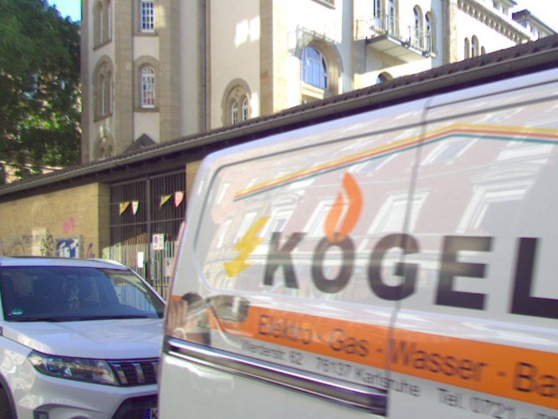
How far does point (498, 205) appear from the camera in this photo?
1.30 meters

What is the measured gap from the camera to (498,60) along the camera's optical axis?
1286mm

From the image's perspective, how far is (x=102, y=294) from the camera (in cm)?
631

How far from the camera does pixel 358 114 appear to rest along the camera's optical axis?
1.50 m

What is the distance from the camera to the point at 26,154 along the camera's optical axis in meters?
33.2

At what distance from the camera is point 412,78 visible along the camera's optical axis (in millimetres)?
1420

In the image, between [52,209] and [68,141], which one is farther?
[68,141]

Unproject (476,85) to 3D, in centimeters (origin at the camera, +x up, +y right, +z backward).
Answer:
(31, 51, -148)

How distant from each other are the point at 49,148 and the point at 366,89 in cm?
3042

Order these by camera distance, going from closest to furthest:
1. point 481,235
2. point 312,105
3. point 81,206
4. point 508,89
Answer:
point 508,89 < point 481,235 < point 312,105 < point 81,206

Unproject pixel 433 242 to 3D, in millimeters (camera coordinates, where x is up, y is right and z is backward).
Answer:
(-79, 387, -1433)

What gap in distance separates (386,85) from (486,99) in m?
0.26

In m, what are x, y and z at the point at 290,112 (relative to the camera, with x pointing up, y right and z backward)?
(0.27, 0.04, -1.75)

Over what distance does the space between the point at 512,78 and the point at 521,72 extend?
8cm

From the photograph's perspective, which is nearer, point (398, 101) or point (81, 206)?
point (398, 101)

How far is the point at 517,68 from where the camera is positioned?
1.26 m

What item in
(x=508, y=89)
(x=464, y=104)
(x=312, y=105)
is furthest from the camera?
(x=312, y=105)

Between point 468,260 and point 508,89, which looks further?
point 468,260

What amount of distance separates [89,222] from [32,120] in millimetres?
21597

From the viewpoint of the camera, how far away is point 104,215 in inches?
540

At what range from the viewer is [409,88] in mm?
1652

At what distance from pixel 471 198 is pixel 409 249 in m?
0.20

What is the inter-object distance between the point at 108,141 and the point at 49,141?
735 cm
